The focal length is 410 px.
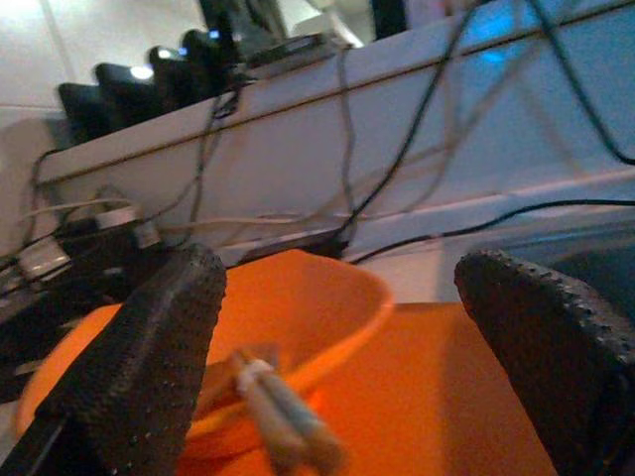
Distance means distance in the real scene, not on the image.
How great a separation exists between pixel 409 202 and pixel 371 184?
0.055 metres

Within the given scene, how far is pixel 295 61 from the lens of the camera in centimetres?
45.5

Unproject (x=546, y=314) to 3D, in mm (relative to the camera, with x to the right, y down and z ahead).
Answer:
(41, 13, 70)

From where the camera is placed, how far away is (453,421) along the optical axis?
0.186m

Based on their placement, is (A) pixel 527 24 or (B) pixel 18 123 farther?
(B) pixel 18 123

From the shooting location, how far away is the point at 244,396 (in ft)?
0.514

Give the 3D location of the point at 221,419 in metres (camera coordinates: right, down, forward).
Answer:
(-0.040, 0.075, 0.164)

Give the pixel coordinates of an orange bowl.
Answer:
(298, 307)

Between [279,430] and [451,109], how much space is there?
0.415 m

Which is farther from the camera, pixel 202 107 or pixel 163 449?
pixel 202 107

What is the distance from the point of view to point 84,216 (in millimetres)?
627

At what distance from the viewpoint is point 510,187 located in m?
0.471

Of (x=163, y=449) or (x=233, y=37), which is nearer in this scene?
(x=163, y=449)

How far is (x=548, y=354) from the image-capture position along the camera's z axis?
0.070 meters

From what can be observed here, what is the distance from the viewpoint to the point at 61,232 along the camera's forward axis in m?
0.561

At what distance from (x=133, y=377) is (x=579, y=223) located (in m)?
0.475

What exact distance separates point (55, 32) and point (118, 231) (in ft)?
1.643

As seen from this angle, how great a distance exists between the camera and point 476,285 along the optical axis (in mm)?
96
